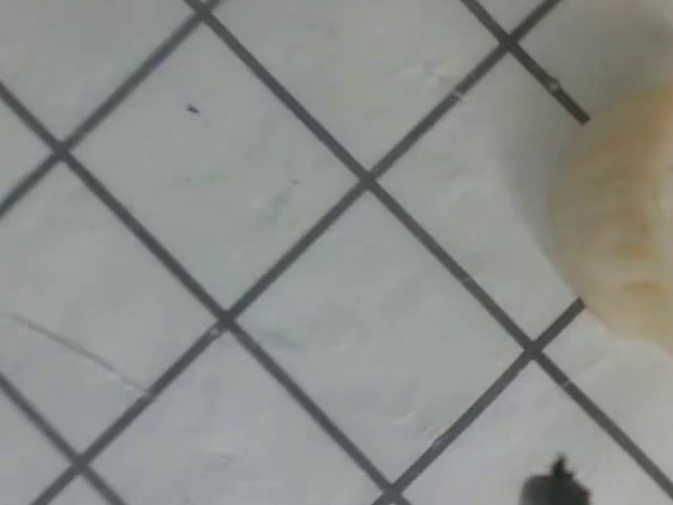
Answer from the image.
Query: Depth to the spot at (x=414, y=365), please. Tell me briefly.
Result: Approximately 220 mm.
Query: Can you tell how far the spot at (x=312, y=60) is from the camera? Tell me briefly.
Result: 224 mm or so.
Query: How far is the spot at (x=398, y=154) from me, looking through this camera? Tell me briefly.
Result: Depth: 223 mm.
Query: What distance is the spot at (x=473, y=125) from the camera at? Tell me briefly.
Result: Approximately 224 mm.
